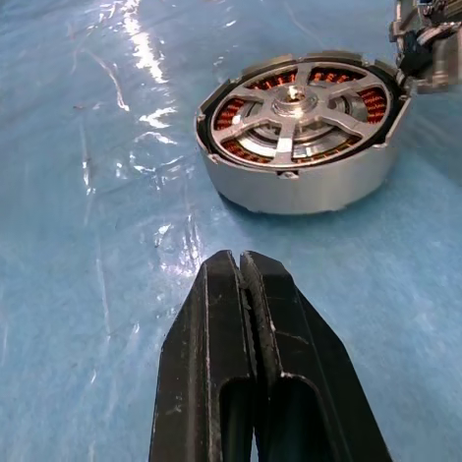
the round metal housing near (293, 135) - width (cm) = 8.3
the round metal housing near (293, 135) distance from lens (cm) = 16.7
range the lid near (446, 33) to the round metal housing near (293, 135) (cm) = 6.5
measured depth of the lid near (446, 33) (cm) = 14.4
